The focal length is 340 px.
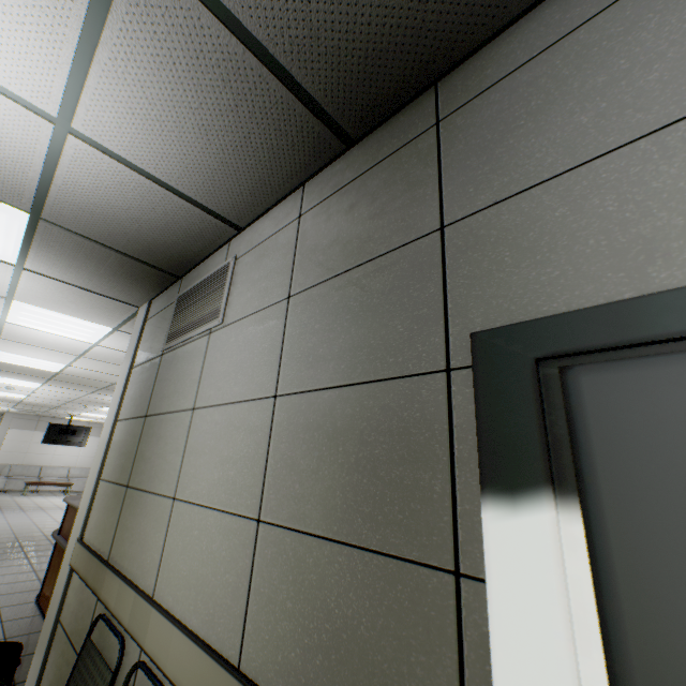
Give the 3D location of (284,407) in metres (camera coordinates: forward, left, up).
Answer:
(1.43, 0.24, -0.27)

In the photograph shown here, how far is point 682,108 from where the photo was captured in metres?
0.76

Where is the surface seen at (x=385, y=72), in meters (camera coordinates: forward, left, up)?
(1.34, -0.17, 1.06)

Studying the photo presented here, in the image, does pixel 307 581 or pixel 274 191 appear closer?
pixel 307 581

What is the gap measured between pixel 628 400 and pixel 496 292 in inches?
15.4

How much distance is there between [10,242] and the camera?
2.64 metres

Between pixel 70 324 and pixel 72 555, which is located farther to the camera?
pixel 70 324

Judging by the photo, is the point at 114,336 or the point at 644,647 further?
the point at 114,336

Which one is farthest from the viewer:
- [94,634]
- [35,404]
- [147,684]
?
[35,404]

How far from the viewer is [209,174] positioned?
1876 millimetres

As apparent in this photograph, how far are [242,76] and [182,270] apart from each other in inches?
70.7

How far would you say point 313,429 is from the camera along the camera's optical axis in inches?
50.1

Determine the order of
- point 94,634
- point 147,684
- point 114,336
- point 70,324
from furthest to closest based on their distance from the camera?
point 114,336 > point 70,324 > point 94,634 > point 147,684

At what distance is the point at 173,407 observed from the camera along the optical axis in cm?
226

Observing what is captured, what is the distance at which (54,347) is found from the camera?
17.3 feet

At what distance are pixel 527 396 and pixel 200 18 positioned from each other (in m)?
1.63

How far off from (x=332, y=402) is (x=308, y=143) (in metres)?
1.26

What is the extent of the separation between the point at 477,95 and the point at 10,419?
21.6 meters

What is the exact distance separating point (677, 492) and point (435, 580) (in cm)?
53

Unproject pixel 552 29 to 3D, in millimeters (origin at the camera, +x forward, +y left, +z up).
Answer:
(1067, -652, 976)

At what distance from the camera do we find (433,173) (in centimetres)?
124

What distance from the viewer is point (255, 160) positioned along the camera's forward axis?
177cm

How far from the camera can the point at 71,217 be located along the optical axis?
230 cm
